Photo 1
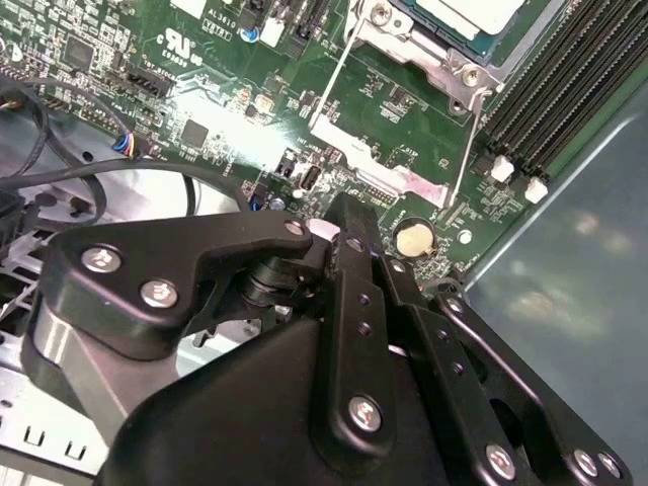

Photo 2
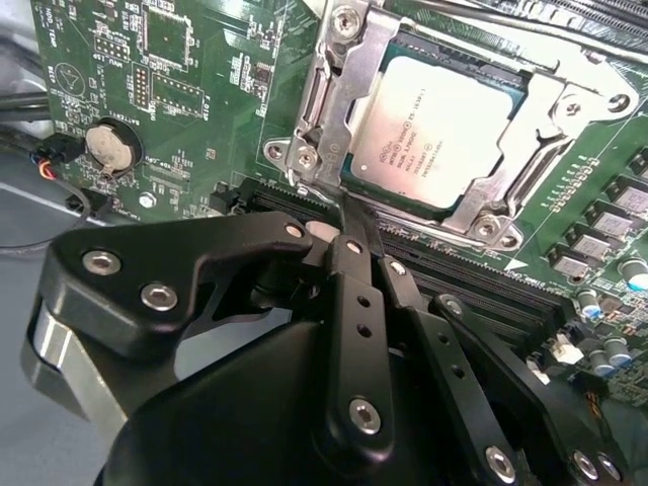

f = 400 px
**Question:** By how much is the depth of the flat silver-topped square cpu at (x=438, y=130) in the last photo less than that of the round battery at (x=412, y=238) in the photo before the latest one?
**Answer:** 8.6 cm

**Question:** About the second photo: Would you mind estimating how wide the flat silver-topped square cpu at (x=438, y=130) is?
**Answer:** 4.5 cm

